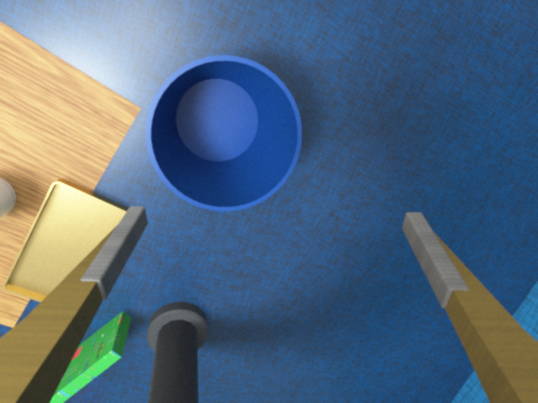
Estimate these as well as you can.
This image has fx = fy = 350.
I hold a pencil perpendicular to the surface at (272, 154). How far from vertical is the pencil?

About 82°

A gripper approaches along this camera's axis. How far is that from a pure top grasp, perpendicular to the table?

About 24°

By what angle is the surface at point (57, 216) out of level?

About 0°

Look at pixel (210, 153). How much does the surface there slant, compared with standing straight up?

About 90°

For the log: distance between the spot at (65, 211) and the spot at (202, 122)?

About 21 cm

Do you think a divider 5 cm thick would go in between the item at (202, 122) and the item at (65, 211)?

Yes

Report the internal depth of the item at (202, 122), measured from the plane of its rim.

About 12 cm

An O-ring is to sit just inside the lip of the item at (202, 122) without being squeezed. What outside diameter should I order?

About 14 cm

